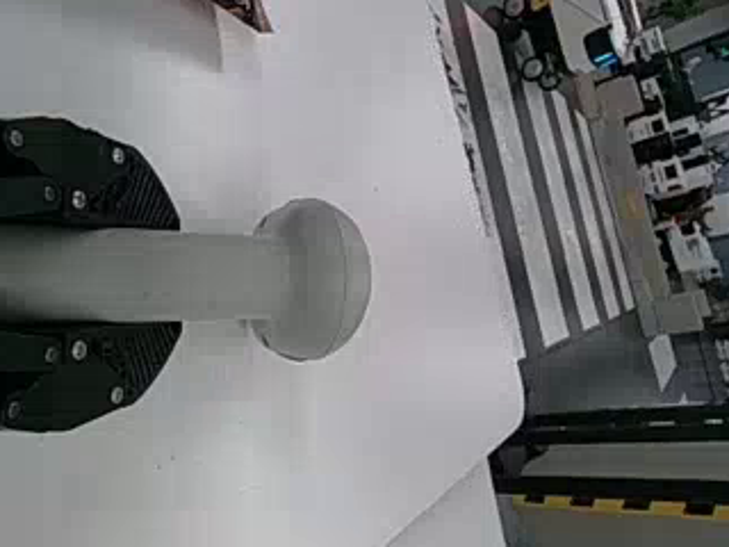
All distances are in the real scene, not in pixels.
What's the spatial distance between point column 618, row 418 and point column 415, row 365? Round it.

Estimated: 234 cm.

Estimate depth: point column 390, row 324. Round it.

Somewhere near 37 cm.

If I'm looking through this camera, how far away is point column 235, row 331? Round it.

Looks like 26 cm.

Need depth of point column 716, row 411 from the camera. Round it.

Estimated at 214 cm.

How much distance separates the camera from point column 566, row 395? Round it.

Its depth is about 310 cm.

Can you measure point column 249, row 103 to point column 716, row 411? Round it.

Just about 249 cm.

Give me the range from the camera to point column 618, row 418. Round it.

Estimated at 234 cm.

